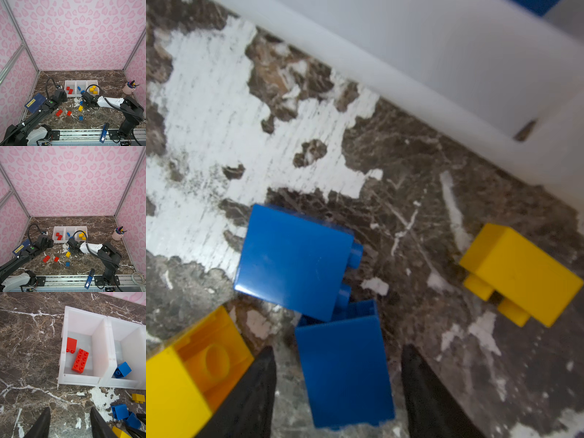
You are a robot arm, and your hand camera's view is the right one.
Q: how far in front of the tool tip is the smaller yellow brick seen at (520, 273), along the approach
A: 0.6 cm
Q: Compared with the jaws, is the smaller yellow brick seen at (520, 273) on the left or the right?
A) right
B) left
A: A
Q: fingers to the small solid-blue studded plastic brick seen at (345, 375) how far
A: 0.6 cm
